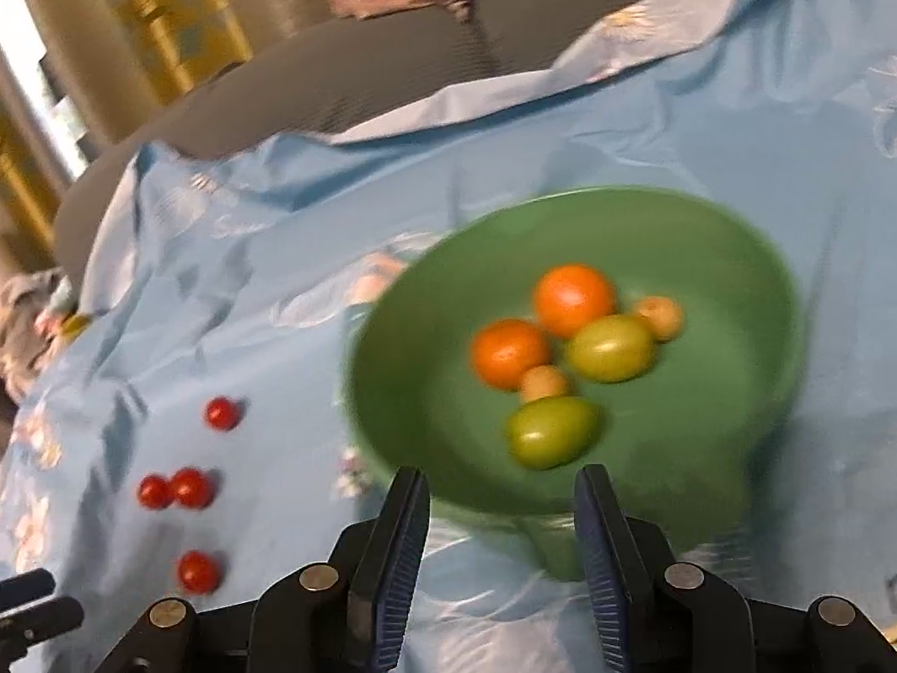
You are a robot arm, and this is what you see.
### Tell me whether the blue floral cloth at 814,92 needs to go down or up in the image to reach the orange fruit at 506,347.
down

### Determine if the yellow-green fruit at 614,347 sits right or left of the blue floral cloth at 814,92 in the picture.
left

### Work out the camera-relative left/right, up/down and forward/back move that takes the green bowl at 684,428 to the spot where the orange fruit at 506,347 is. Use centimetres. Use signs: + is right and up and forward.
-8.8, 3.9, 4.0

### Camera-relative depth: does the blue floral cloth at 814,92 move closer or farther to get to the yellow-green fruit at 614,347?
closer

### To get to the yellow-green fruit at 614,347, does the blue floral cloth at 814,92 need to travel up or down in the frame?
down

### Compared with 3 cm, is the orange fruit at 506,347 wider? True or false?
true

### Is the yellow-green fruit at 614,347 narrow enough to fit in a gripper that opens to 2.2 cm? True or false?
false

